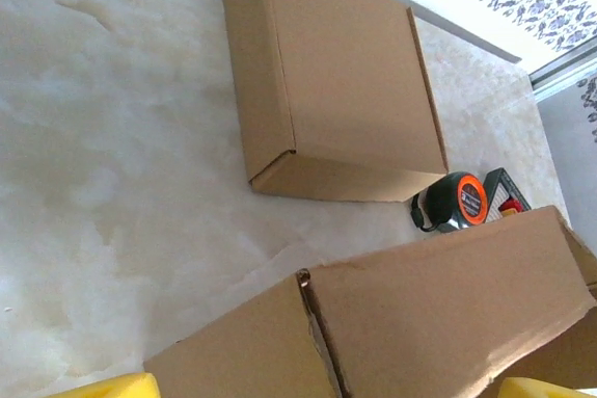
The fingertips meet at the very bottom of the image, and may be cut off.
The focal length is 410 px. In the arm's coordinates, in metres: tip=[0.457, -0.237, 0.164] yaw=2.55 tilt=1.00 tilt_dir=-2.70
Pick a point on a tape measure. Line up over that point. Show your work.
Tape measure: at (455, 205)
Spot straight below the gripper: (328, 396)
Error right in the picture ~ 0.216 m
Error up in the picture ~ 0.154 m
Picture right, in the arm's axes = (cos(yaw), sin(yaw)) = (cos(2.55), sin(2.55)) = (-0.830, 0.558)
Picture up, in the arm's axes = (-sin(yaw), cos(yaw)) = (-0.558, -0.830)
Move = error right * picture right + error up * picture up = 0.216 * (-0.830, 0.558) + 0.154 * (-0.558, -0.830) = (-0.265, -0.007) m
Goal = tip + move = (0.457, -0.237) + (-0.265, -0.007) = (0.192, -0.244) m
Length of the move = sqrt((-0.265)**2 + (-0.007)**2) = 0.265 m
Lined up before moving (within 0.02 m)? 0.265 >= 0.02, so no
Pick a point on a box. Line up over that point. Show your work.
Box: at (340, 125)
Spot straight below the gripper: (328, 396)
Error right in the picture ~ 0.075 m
Error up in the picture ~ 0.160 m
Picture right, in the arm's axes = (cos(yaw), sin(yaw)) = (cos(2.55), sin(2.55)) = (-0.830, 0.558)
Picture up, in the arm's axes = (-sin(yaw), cos(yaw)) = (-0.558, -0.830)
Move = error right * picture right + error up * picture up = 0.075 * (-0.830, 0.558) + 0.160 * (-0.558, -0.830) = (-0.152, -0.091) m
Goal = tip + move = (0.457, -0.237) + (-0.152, -0.091) = (0.305, -0.328) m
Length of the move = sqrt((-0.152)**2 + (-0.091)**2) = 0.177 m
Lined up before moving (within 0.02 m)? 0.177 >= 0.02, so no
